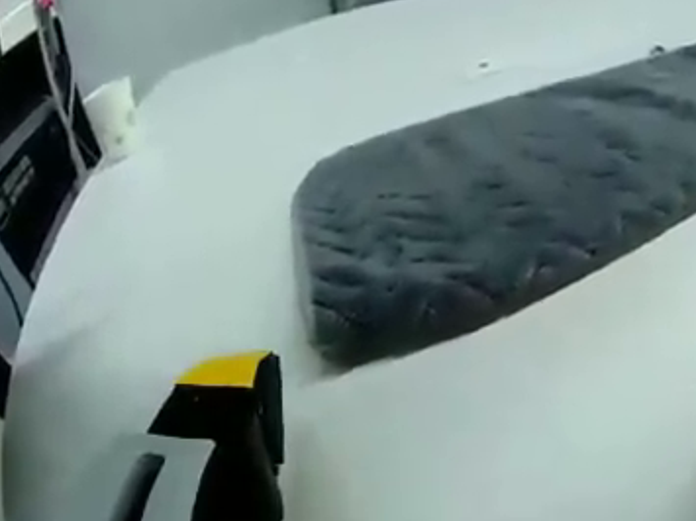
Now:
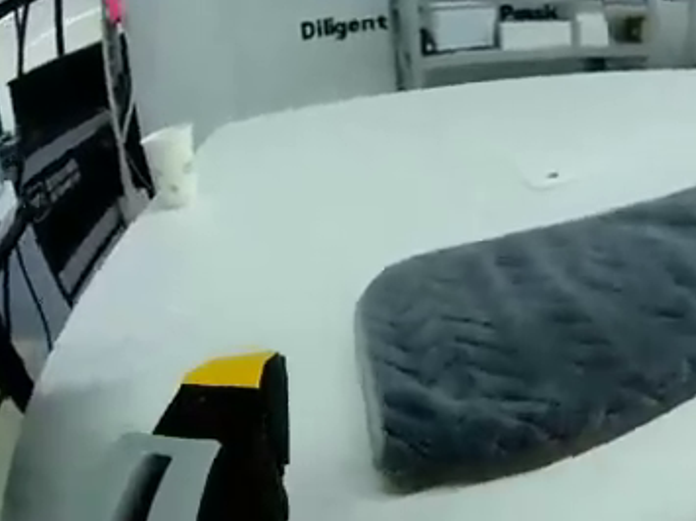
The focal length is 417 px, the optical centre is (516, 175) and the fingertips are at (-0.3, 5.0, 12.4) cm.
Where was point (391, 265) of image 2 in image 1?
[324, 158]
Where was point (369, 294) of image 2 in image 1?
[304, 186]
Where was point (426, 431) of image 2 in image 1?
[356, 300]
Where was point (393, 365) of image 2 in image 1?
[326, 246]
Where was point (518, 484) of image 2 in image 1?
[459, 347]
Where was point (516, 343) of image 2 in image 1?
[446, 211]
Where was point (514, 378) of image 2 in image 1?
[444, 243]
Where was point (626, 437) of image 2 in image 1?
[563, 292]
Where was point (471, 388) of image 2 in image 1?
[401, 256]
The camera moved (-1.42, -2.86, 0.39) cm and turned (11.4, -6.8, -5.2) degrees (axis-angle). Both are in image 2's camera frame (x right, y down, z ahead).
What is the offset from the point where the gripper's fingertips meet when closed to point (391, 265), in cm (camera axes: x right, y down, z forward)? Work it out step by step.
In image 1: (324, 158)
Lens distortion: too large to triangulate
Depth by eye: about 26.3 cm
Right of the camera: about -8.3 cm
Down from the camera: about 6.0 cm
From the fingertips = (right, down, depth) - fingertips = (-8.3, 6.0, 26.3) - (-0.3, 5.0, 12.4) = (-8.0, 1.0, 13.9) cm
Between the fingers? no
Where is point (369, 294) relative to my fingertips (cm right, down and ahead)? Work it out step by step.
In image 1: (304, 186)
Lens distortion: too large to triangulate
Depth by eye: about 23.5 cm
Right of the camera: about -9.0 cm
Down from the camera: about 7.2 cm
From the fingertips = (right, down, depth) - fingertips = (-9.0, 7.2, 23.5) - (-0.3, 5.0, 12.4) = (-8.7, 2.2, 11.1) cm
Between the fingers? no
